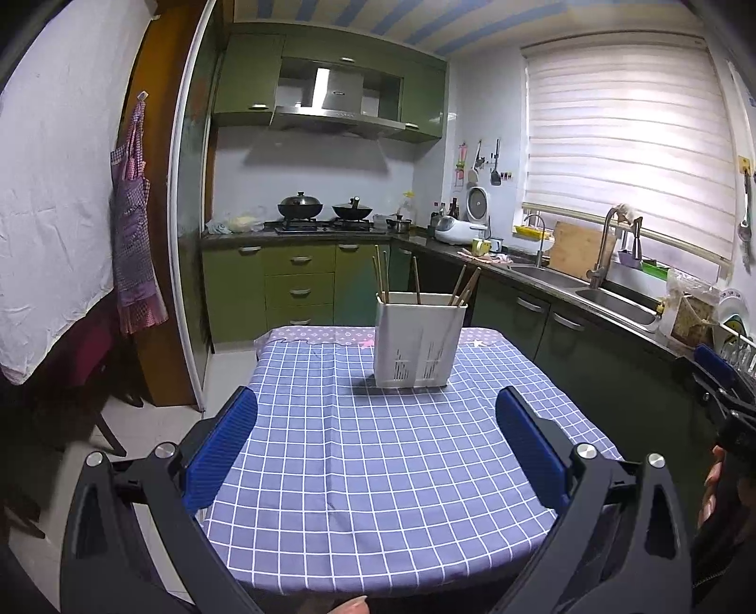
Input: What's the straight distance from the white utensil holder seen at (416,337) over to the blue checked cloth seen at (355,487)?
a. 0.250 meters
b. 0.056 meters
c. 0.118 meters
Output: a
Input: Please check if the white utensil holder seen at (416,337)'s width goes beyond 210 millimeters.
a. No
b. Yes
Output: a
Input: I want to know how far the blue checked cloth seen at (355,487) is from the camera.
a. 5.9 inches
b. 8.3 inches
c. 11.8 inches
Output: c
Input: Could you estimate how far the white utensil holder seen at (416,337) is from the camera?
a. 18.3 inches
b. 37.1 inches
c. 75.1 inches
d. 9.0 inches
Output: a
